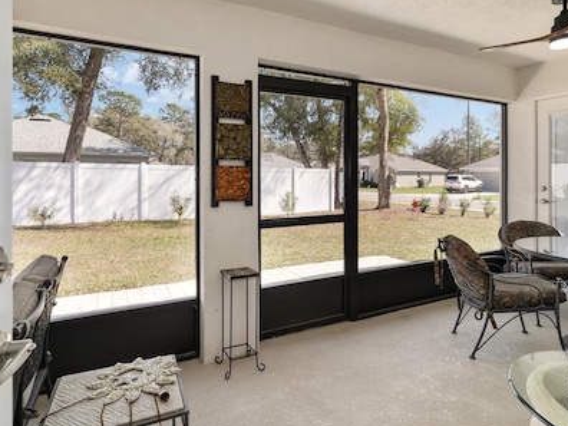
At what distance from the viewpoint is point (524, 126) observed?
4.43 meters

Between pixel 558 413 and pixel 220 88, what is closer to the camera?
pixel 558 413

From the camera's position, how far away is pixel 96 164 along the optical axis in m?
2.65

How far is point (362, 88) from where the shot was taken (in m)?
3.59

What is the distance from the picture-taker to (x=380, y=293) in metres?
3.86

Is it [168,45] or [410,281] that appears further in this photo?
[410,281]

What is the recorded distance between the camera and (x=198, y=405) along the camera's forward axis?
2384 mm

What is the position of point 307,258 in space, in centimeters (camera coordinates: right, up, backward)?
(21, -38, -348)

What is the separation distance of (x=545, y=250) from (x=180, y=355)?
2.69 metres

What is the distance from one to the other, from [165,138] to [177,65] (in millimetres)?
526

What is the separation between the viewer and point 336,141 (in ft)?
11.5

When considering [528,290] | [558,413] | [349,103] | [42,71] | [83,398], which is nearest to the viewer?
[558,413]

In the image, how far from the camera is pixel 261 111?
3130mm

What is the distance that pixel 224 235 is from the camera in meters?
2.89

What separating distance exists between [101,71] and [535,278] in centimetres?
355

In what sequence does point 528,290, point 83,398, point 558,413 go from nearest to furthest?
point 558,413
point 83,398
point 528,290

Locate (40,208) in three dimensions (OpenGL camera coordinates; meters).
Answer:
(-1.49, 0.04, -2.51)

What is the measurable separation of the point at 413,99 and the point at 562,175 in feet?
6.09

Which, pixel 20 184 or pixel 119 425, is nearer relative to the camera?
pixel 119 425

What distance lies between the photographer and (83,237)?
8.75 feet

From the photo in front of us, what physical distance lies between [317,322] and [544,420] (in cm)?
227

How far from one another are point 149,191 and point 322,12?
185 centimetres

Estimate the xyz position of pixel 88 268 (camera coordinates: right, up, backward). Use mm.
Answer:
(-1275, -351, -2700)
